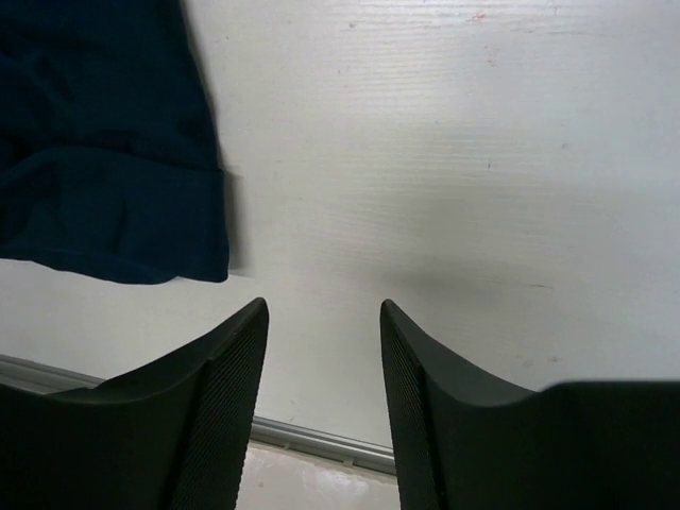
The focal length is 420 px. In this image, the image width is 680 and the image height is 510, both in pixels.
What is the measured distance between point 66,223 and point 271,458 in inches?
10.04

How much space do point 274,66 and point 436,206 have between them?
0.398 ft

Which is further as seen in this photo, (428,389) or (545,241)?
(545,241)

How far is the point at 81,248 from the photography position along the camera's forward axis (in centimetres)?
29.4

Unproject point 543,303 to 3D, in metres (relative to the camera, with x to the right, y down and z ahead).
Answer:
(0.119, 0.024, 0.243)

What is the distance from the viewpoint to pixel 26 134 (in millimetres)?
285

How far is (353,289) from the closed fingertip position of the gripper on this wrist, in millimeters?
127

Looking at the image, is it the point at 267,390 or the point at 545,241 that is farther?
the point at 267,390

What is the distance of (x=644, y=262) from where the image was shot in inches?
8.62

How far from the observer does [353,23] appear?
0.21 metres

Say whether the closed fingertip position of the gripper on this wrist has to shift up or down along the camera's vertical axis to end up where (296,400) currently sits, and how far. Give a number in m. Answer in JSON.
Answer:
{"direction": "down", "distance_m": 0.095}

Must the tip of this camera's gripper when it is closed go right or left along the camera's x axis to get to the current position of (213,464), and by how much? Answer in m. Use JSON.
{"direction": "left", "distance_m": 0.021}

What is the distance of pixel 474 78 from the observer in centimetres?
20.6

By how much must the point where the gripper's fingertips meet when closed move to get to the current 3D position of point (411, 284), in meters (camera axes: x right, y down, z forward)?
(0.050, -0.003, 0.112)

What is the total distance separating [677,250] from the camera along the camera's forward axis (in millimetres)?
212

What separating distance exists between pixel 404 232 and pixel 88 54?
221mm

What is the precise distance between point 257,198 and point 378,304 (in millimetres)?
106

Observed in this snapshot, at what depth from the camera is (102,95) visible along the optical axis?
25.9cm

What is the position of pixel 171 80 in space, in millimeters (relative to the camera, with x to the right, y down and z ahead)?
(-102, -109, 244)

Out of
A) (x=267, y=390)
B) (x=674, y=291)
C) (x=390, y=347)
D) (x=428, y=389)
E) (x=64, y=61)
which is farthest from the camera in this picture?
(x=267, y=390)

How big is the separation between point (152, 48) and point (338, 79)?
111 mm

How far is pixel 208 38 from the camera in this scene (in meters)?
0.23

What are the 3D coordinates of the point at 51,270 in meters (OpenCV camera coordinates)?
(-0.254, 0.007, 0.354)

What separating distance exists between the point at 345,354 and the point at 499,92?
194 mm

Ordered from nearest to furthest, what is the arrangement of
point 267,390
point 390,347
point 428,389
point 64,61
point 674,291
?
1. point 428,389
2. point 390,347
3. point 674,291
4. point 64,61
5. point 267,390

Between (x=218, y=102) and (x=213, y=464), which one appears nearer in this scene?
(x=213, y=464)

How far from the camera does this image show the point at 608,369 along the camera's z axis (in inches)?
9.80
